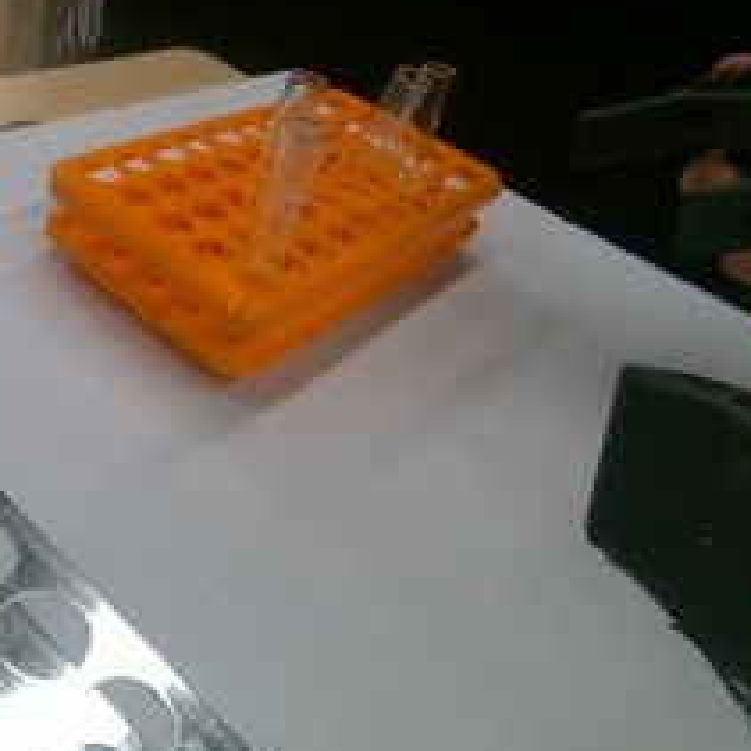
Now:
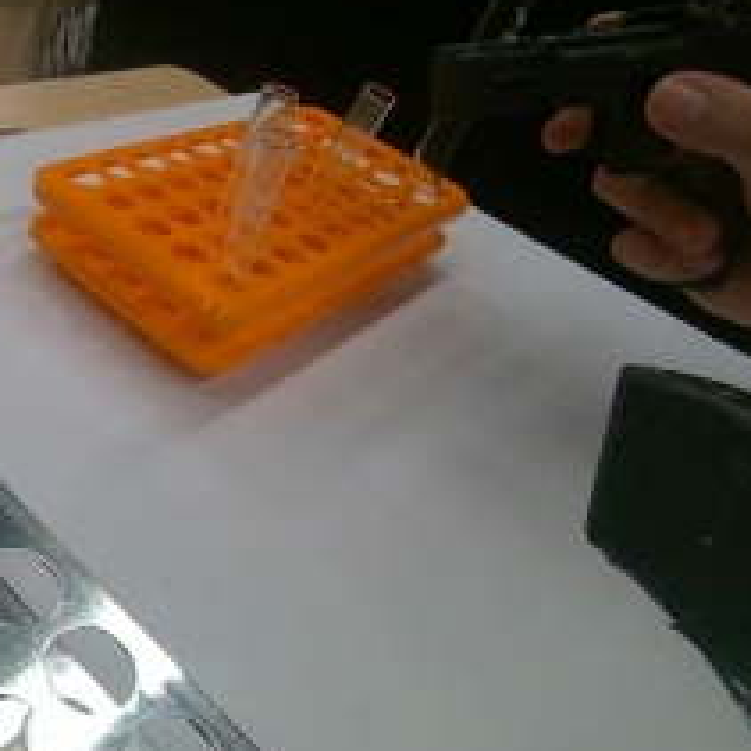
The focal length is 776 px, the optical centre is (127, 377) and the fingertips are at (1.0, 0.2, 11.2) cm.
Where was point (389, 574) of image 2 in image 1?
[428, 586]
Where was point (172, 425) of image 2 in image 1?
[198, 431]
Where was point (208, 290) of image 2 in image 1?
[233, 289]
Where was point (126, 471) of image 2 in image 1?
[152, 483]
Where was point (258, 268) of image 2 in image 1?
[285, 264]
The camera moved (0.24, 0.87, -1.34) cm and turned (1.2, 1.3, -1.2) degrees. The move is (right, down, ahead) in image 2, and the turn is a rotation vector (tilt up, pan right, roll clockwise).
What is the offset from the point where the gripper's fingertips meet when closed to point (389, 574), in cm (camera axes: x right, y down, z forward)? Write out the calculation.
Match in image 1: (428, 586)
Lens distortion: small
With the camera's turn undone = (428, 586) rotated by (-1.2, -1.3, 1.2) degrees = (405, 608)
Disparity in y = 608 - 574 = 34 px
Pixels from centre = 608 - 377 = 231 px
Depth = (focal length × move down - pixels from centre × move ahead) / disparity = (776 × 0.87 - 231 × (-1.34)) / 34 = (675.12 - (-309.54)) / 34 = 984.66 / 34 = 29.0 cm
Right of the camera = (x - centre x) × depth / focal length = (389 - 127) × 29.0 / 776 = 9.8 cm
Down from the camera = (y - centre y) × depth / focal length = (574 - 377) × 29.0 / 776 = 7.4 cm
From the fingertips = (right, down, depth) - fingertips = (9.8, 7.4, 29.0) - (1.0, 0.2, 11.2) = (8.8, 7.2, 17.8) cm
Between the fingers? no
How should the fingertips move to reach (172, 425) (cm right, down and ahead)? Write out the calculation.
Match in image 1: (198, 431)
Lens distortion: small
With the camera's turn undone = (198, 431) rotated by (-1.2, -1.3, 1.2) degrees = (179, 449)
Disparity in y = 449 - 425 = 24 px
Pixels from centre = 449 - 377 = 72 px
Depth = (focal length × move down - pixels from centre × move ahead) / disparity = (776 × 0.87 - 72 × (-1.34)) / 24 = (675.12 - (-96.48)) / 24 = 771.6 / 24 = 32.1 cm
Right of the camera = (x - centre x) × depth / focal length = (172 - 127) × 32.1 / 776 = 1.9 cm
Down from the camera = (y - centre y) × depth / focal length = (425 - 377) × 32.1 / 776 = 2.0 cm
From the fingertips = (right, down, depth) - fingertips = (1.9, 2.0, 32.1) - (1.0, 0.2, 11.2) = (0.9, 1.8, 20.9) cm
Between the fingers? no
